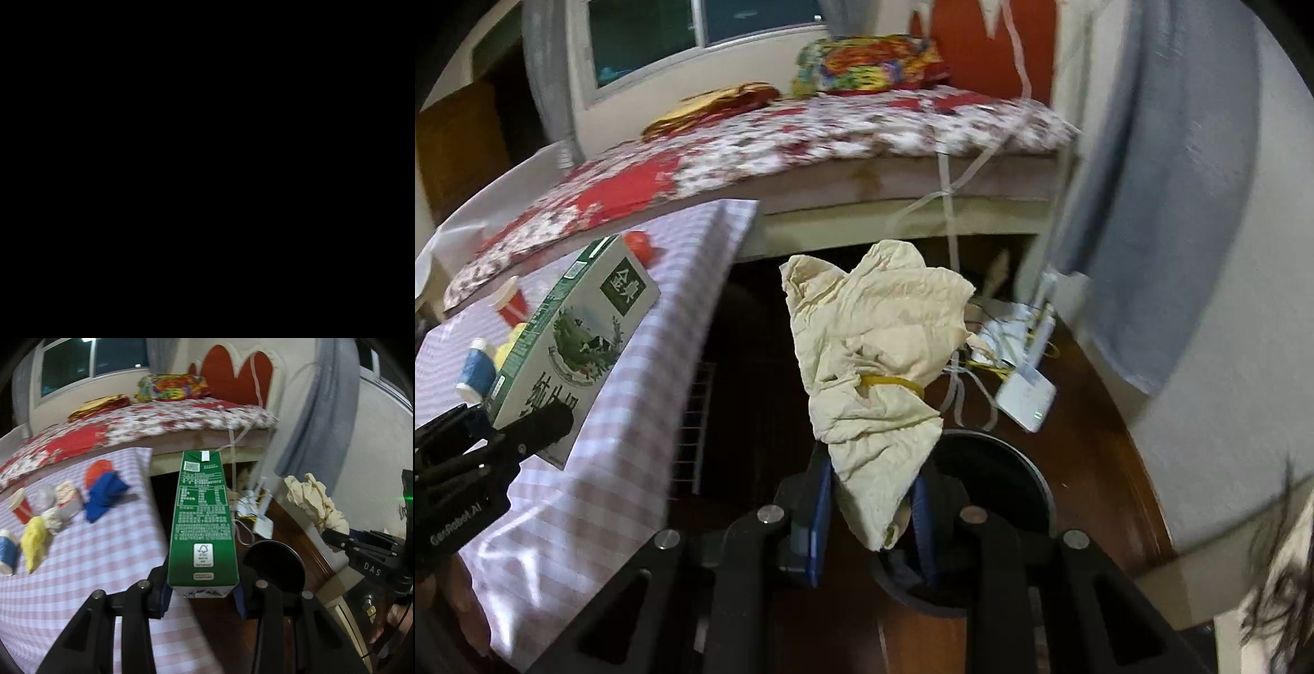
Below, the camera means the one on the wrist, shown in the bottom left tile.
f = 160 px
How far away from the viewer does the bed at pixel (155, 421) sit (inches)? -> 19.4
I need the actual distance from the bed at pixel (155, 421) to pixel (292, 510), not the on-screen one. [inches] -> 32.7
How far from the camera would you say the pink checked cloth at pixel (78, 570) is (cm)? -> 17.3
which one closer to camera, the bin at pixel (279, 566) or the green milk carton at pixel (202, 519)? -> green milk carton
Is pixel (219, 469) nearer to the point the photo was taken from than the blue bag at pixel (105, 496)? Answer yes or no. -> yes
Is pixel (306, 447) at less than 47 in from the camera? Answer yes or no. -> yes
